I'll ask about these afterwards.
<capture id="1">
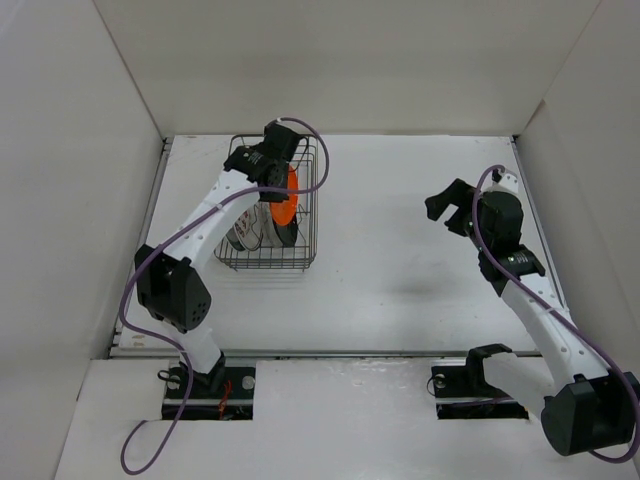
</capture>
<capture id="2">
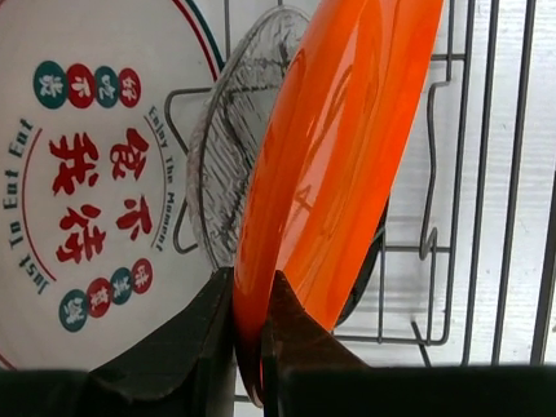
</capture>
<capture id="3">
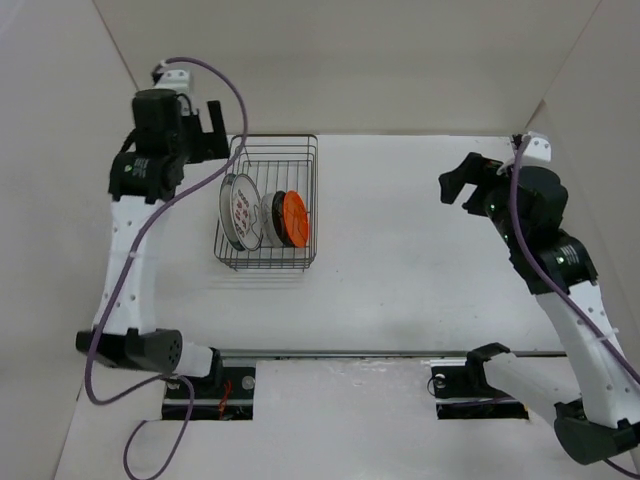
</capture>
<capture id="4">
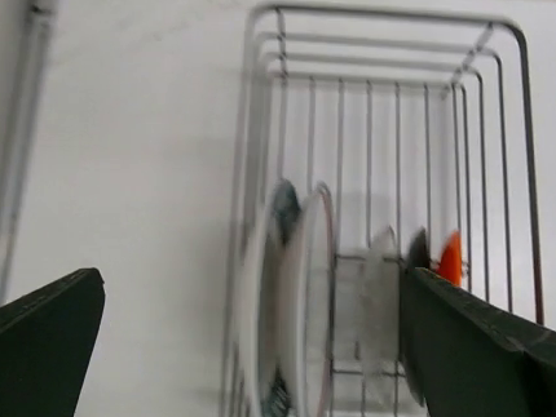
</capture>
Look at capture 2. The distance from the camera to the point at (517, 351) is 33 centimetres.
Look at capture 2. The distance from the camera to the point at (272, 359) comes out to 8 centimetres.
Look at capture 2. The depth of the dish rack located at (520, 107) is 30 centimetres.
